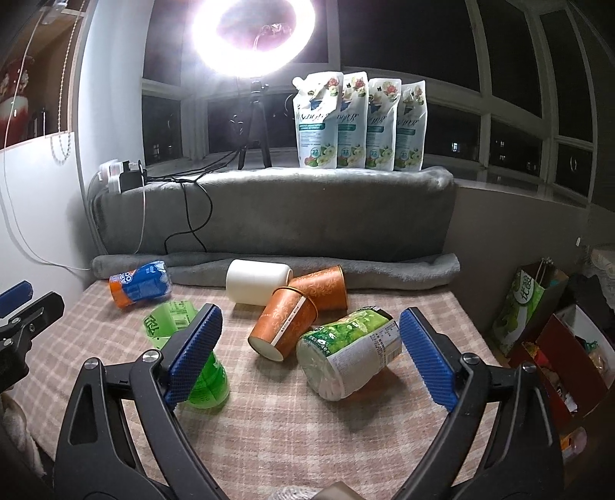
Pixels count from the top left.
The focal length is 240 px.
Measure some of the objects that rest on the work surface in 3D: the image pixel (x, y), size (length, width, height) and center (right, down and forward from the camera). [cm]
white cylindrical container: [337, 359], [10.1, 6.5, 8.1], [5.0, 12.0, 23.2] cm

